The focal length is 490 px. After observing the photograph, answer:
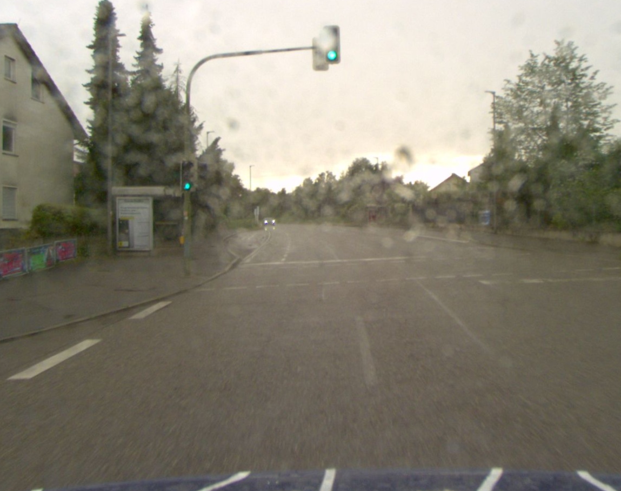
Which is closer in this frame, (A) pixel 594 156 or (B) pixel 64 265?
(B) pixel 64 265

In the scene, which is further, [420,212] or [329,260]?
[420,212]

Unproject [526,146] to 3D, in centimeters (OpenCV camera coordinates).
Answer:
(1195, -546, 2629)

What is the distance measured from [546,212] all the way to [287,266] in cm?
1458

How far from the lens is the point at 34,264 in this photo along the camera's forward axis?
14150 mm

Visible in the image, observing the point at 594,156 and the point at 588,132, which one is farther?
the point at 588,132

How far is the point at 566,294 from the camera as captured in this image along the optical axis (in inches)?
355

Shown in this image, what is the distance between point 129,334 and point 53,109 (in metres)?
20.2

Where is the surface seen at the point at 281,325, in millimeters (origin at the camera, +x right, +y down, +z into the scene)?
(-414, 1239, 7771)

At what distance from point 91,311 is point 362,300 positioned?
198 inches

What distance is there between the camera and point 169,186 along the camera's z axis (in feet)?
79.6

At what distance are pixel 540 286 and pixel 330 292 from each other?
434 cm

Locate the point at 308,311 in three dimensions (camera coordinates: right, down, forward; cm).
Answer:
(0, 115, 883)

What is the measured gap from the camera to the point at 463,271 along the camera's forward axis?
41.6 feet

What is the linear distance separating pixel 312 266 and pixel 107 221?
8898mm

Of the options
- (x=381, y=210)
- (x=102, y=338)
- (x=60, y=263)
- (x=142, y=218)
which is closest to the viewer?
(x=102, y=338)

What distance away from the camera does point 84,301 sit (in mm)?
10414

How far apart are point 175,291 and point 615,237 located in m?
15.6

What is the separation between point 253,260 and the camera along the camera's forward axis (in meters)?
19.7

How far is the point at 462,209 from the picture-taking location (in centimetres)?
3701

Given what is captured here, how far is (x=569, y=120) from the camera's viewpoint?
2379cm

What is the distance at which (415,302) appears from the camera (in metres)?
8.91

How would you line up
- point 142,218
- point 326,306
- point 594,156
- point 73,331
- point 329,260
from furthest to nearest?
point 594,156 → point 142,218 → point 329,260 → point 326,306 → point 73,331
